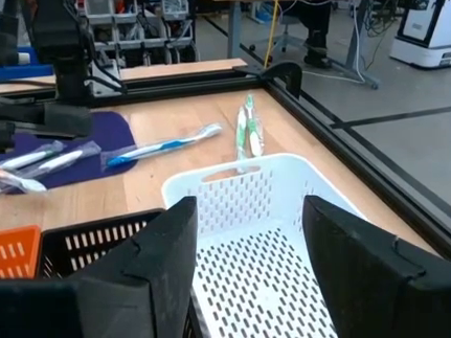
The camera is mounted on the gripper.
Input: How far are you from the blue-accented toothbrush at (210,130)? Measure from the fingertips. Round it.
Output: roughly 43 centimeters
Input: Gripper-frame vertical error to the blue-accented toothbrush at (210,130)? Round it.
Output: down: 10 centimeters
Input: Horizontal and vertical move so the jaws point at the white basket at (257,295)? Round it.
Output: right: 3 centimeters; down: 17 centimeters
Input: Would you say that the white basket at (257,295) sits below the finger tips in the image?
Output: yes
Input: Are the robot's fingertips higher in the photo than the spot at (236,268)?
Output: yes
